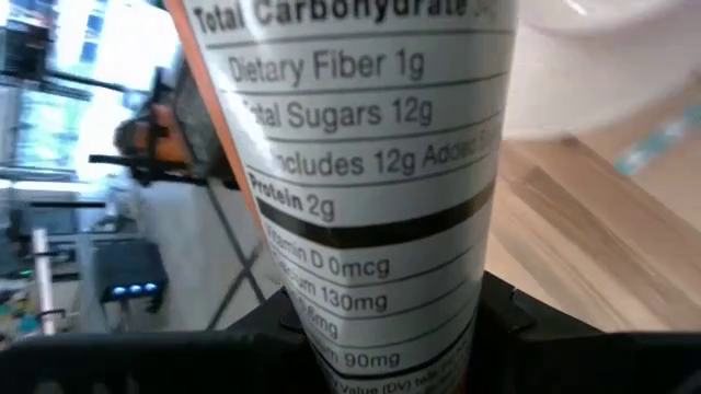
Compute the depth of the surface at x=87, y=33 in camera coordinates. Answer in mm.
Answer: 3152 mm
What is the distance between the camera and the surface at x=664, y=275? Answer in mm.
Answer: 314 mm
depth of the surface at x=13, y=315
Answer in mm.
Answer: 2501 mm
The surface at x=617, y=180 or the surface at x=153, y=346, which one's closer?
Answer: The surface at x=153, y=346
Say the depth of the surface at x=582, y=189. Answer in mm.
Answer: 361 mm
